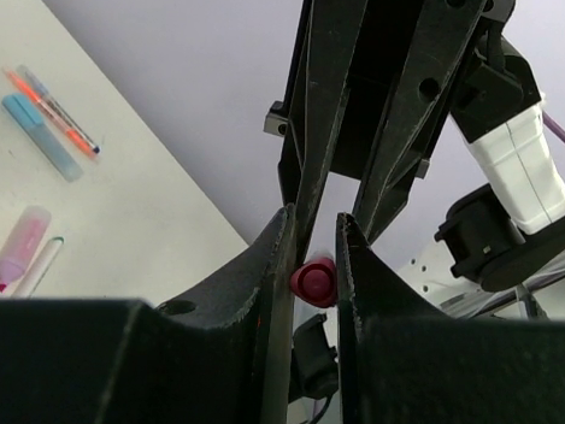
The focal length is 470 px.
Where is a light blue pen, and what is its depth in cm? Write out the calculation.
Pixel: (17, 102)
Edge pixels: (10, 95), (79, 176)
Size in the image = sqrt((79 - 10)**2 + (176 - 95)**2) = 106 px
True size ~ 11.8 cm
Depth = focal length * true size / size in the image = 470 * 11.8 / 106 = 52.3 cm
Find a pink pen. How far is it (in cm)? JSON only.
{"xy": [17, 253], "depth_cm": 43.8}
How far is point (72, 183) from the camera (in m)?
0.558
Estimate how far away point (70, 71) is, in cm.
67.0
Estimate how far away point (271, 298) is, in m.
0.083
